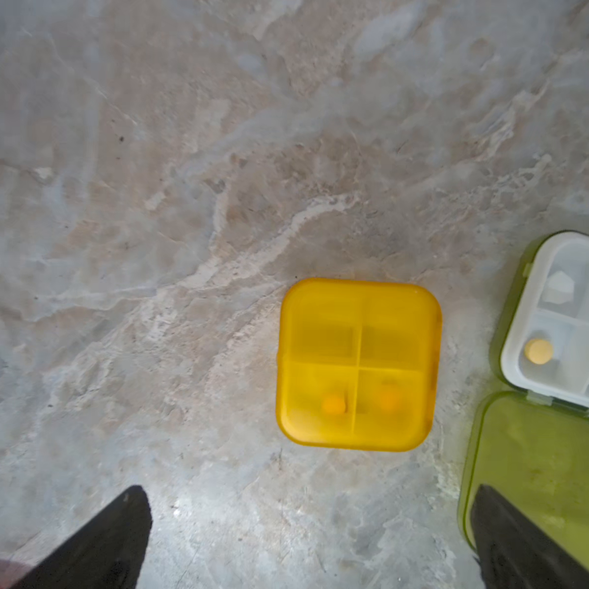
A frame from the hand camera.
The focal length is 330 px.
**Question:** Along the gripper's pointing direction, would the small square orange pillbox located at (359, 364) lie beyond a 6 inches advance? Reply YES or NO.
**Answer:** NO

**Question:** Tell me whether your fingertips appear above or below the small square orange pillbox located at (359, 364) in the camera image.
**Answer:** below

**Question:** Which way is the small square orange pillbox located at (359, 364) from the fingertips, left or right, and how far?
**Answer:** right 0.024 meters

